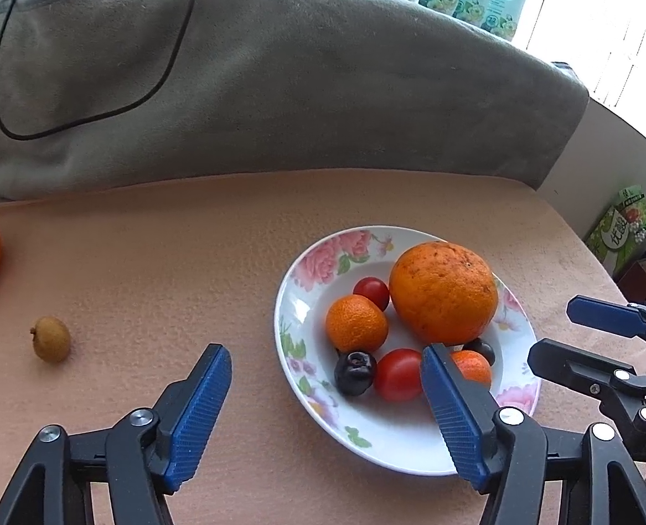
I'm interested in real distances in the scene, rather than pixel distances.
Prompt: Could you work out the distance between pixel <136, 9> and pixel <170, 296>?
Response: Straight line: 20.7 cm.

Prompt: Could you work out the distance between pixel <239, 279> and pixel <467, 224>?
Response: Straight line: 23.5 cm.

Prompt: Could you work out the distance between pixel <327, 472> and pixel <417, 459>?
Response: Straight line: 4.7 cm.

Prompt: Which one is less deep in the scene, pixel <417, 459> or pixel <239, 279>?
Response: That would be pixel <417, 459>.

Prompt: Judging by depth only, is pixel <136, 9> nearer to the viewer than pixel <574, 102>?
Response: yes

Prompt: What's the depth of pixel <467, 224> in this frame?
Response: I'd estimate 32.9 cm.

